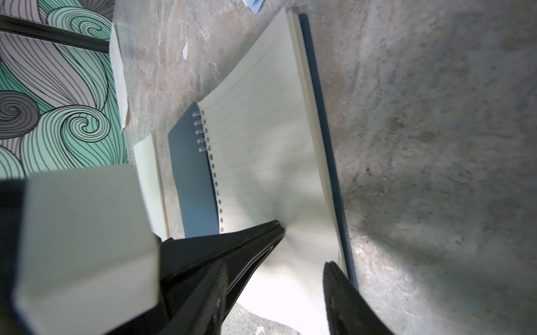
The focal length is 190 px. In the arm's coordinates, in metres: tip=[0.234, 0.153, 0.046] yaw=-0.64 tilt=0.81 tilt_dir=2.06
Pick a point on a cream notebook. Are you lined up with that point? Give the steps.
Cream notebook: at (265, 148)
Where the gripper would land if it went straight down: (318, 238)
Offset right in the picture ≈ -0.049 m
Offset up in the picture ≈ 0.054 m
Picture right, in the arm's axes = (cos(yaw), sin(yaw)) = (cos(-0.64), sin(-0.64)) = (0.802, -0.597)
Picture up, in the arm's axes = (-sin(yaw), cos(yaw)) = (0.597, 0.802)
Move = offset right · picture right + offset up · picture up = -0.049 · (0.802, -0.597) + 0.054 · (0.597, 0.802) = (-0.007, 0.073) m
Goal = tip + move = (0.234, 0.153) + (-0.007, 0.073) = (0.227, 0.226) m
Distance to move = √((-0.007)² + 0.073²) = 0.073 m
Lined up (within 0.02 m)? 0.073 ≥ 0.02, so no
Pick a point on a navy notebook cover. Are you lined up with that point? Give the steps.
Navy notebook cover: at (193, 177)
Where the gripper would land if it went straight down: (318, 238)
Offset right in the picture ≈ -0.188 m
Offset up in the picture ≈ 0.012 m
Picture right, in the arm's axes = (cos(yaw), sin(yaw)) = (cos(-0.64), sin(-0.64)) = (0.802, -0.597)
Picture up, in the arm's axes = (-sin(yaw), cos(yaw)) = (0.597, 0.802)
Move = offset right · picture right + offset up · picture up = -0.188 · (0.802, -0.597) + 0.012 · (0.597, 0.802) = (-0.144, 0.122) m
Goal = tip + move = (0.234, 0.153) + (-0.144, 0.122) = (0.090, 0.275) m
Distance to move = √((-0.144)² + 0.122²) = 0.189 m
Lined up (within 0.02 m)? 0.189 ≥ 0.02, so no
